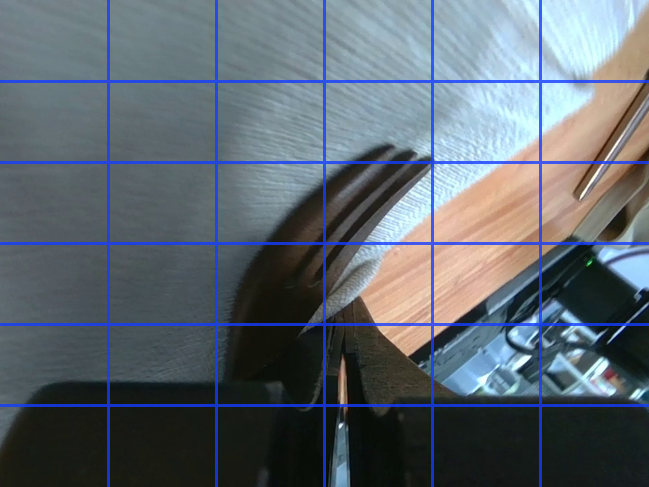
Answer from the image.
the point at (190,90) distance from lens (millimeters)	68
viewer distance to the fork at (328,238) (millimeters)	113
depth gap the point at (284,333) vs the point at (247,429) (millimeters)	91
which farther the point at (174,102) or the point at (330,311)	point at (330,311)
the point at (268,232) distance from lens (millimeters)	103
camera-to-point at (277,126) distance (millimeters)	83
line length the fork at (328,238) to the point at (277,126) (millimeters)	38
